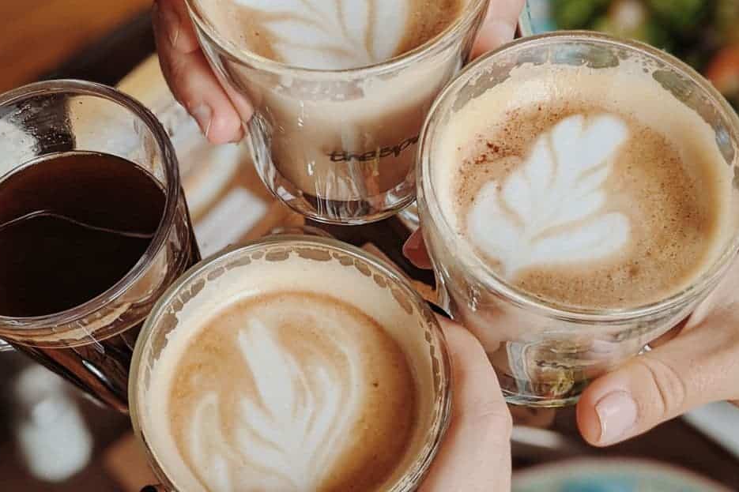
how wide the glass mug with handle @ <580, 205> is? (in cm) Return JSON.
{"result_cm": 8.7}
